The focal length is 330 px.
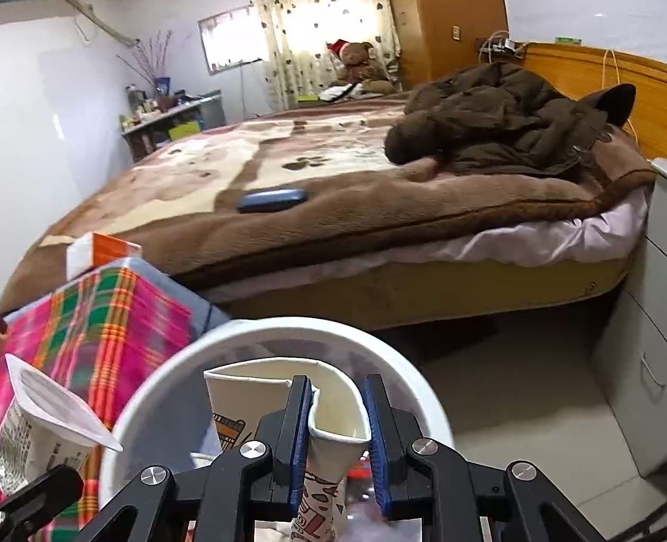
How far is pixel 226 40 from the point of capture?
6.599ft

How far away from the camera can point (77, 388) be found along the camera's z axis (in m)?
0.227

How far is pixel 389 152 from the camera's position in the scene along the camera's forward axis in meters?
0.728

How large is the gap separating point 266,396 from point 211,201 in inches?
26.82

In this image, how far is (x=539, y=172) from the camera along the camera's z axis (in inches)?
21.07

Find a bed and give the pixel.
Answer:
(312, 191)

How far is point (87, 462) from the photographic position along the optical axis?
167mm

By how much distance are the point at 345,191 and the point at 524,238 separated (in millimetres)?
319

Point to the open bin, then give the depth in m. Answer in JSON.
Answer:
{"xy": [170, 372], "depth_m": 0.234}

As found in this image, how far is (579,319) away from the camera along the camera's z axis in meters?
0.788

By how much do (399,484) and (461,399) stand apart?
2.325ft

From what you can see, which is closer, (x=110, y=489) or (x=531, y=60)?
(x=110, y=489)

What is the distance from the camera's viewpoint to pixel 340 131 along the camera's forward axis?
3.562ft

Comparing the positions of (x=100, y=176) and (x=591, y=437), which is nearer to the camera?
(x=591, y=437)

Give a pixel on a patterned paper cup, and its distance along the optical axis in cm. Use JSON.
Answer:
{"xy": [321, 483], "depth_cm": 8.9}

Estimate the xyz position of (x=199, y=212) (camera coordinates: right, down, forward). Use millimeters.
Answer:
(-292, -133, 672)

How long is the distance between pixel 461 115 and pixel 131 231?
77.8 centimetres

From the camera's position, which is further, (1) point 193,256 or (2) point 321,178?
(2) point 321,178

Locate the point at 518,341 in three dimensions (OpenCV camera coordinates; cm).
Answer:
(50.1, 17.8, 77.1)

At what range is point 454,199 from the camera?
511 millimetres

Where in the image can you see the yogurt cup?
[36, 431]
